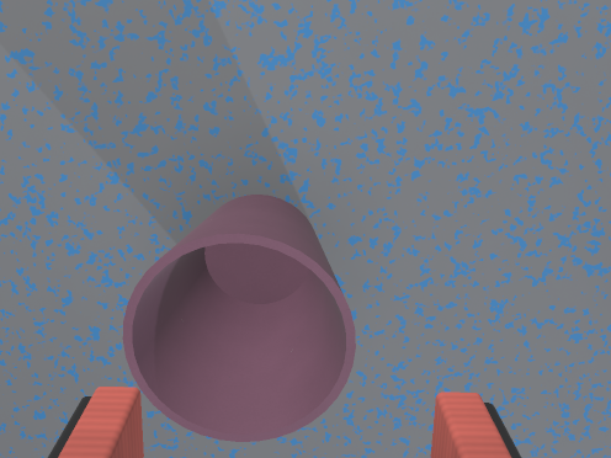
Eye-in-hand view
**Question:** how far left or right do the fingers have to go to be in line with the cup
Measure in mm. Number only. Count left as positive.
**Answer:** 21

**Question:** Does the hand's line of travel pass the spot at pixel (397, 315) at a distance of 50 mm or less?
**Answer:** No

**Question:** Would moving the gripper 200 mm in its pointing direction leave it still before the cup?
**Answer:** No

